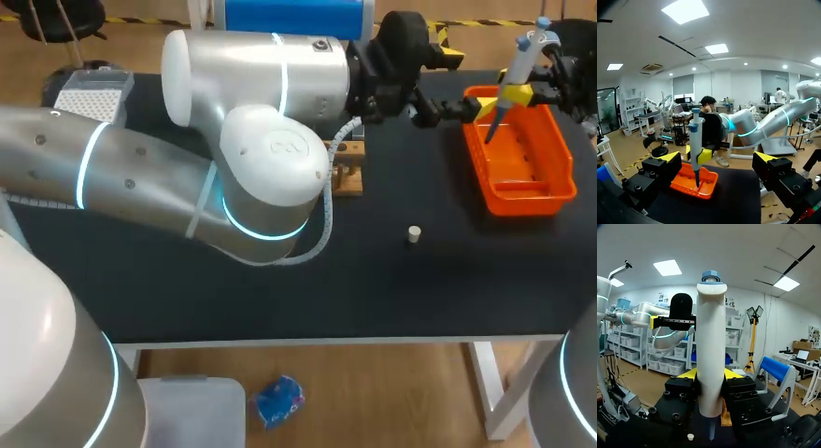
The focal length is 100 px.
* **the surface at (655,141) depth estimate:** 2.65m
* **sensor-to-pipette near (696,140) distance:** 0.20m
* **Euclidean the pipette near (696,140)–the surface at (655,141):** 3.05m
* **distance from camera to the surface at (732,92):** 4.96m
* **lens-to-surface at (682,172) distance:** 0.50m
